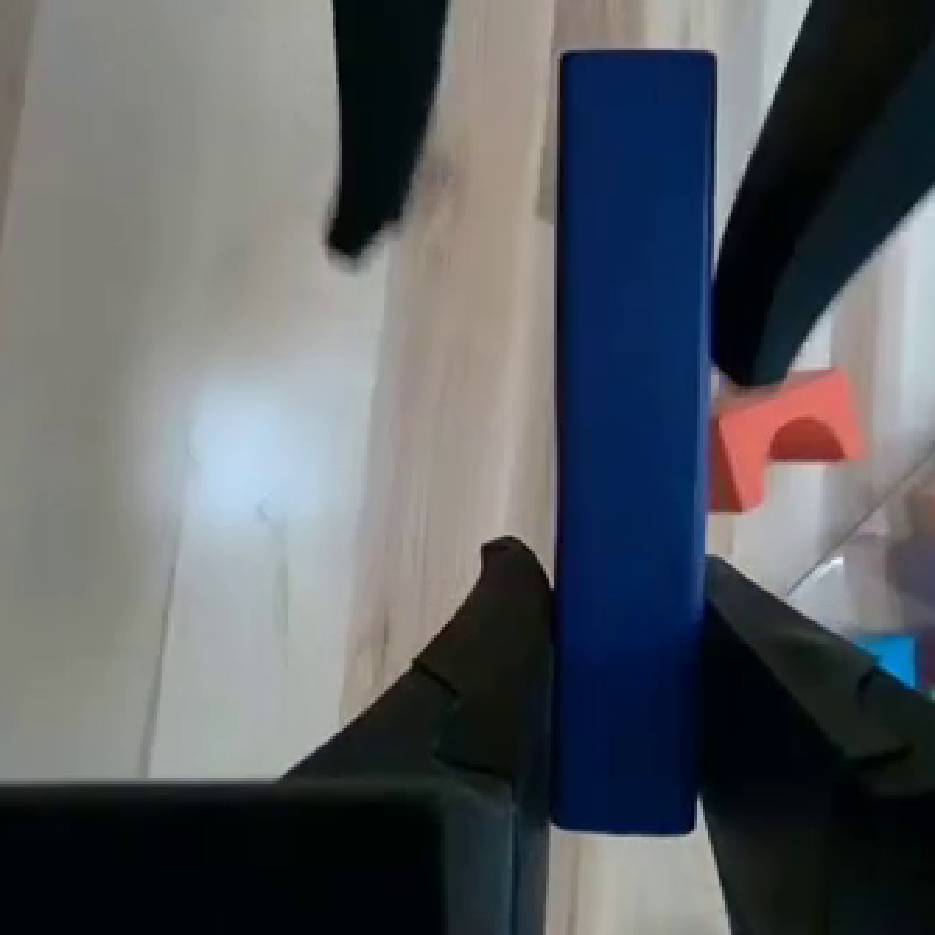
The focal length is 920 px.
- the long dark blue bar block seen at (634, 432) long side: 3 inches
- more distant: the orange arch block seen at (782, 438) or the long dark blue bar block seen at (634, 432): The orange arch block
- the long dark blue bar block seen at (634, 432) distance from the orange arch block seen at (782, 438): 8 inches
